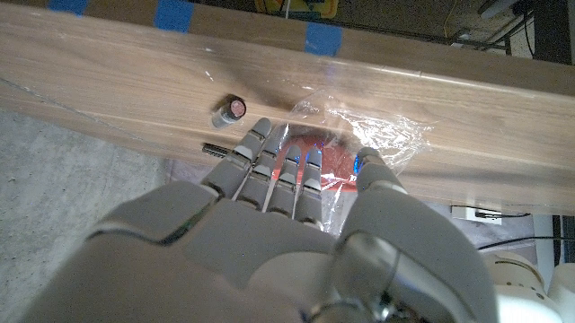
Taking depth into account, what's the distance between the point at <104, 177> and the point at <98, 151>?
8.2 cm.

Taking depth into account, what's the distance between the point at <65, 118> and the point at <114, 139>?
16.0 cm.

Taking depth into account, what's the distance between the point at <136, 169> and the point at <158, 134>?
53.8 cm.

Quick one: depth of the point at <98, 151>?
62.0 cm.

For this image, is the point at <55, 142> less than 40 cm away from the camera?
No.

